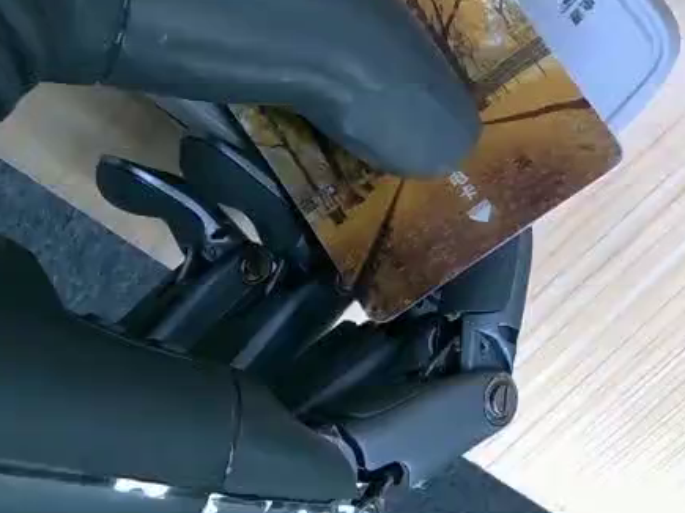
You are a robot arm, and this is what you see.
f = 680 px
(1) At what distance from the camera does the gold-brown card located at <514, 159> appear (m)?
Solution: 0.12 m
(2) At what distance from the camera does pixel <485, 62> appear (m)?
Solution: 0.12 m
(3) At what distance from the camera does pixel <561, 92> appear (m)?
Solution: 0.12 m
(4) At what distance from the camera does pixel <503, 41> appear (m)?
Solution: 0.12 m
